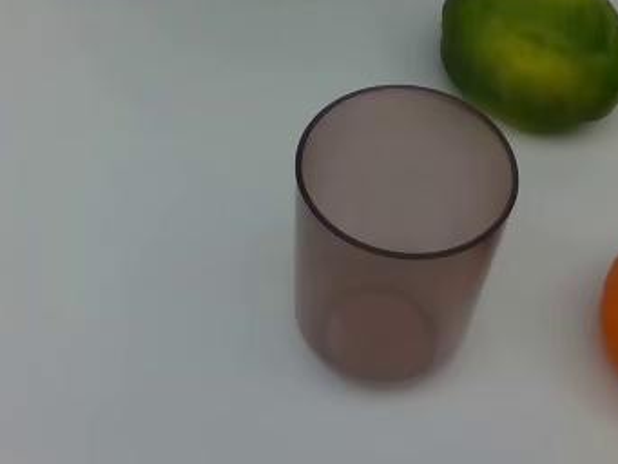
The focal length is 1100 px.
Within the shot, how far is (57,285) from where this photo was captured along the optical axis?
0.409 metres

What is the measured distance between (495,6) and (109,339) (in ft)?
0.656

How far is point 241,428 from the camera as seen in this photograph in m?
0.380

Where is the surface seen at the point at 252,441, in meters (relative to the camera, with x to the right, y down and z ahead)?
(-0.019, 0.071, 0.377)

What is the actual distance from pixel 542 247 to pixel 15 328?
203 millimetres

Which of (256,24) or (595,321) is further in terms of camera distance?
(256,24)

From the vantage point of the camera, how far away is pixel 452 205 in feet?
1.166

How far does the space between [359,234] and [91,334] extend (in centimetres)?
10.9

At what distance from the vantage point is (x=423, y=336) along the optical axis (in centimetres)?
35.6

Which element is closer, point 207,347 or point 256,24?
point 207,347

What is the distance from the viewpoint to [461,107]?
1.127 feet

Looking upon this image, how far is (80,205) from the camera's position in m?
0.431

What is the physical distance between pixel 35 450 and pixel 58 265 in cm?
7.5

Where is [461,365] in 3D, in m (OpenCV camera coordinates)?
(0.055, 0.048, 0.400)

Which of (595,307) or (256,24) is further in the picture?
(256,24)

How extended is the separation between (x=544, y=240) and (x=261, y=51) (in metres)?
0.150

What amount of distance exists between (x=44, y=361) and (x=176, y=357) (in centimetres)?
4.7

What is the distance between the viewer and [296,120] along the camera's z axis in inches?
18.27

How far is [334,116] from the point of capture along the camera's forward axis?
0.341 m

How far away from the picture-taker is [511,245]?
1.421 ft

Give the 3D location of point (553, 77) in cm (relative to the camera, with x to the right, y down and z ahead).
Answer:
(9.6, -6.1, 43.5)
